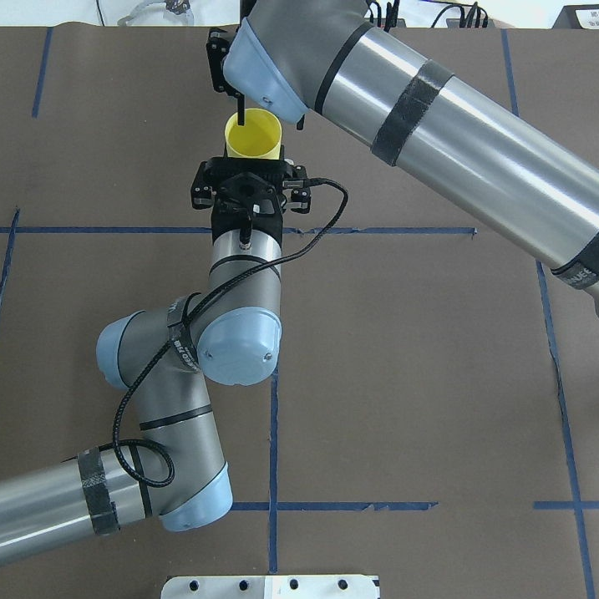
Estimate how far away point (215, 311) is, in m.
0.55
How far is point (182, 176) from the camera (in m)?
0.93
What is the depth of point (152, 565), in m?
0.73
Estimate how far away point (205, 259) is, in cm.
88.2
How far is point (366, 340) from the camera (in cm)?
83.8
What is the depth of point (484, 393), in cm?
81.4
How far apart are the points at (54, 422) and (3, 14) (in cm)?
88.4
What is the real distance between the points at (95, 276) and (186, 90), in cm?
35.8
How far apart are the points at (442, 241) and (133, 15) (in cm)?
79.2
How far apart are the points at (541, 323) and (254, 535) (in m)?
0.50
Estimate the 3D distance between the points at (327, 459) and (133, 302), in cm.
35.8
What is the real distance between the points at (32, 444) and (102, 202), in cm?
37.2
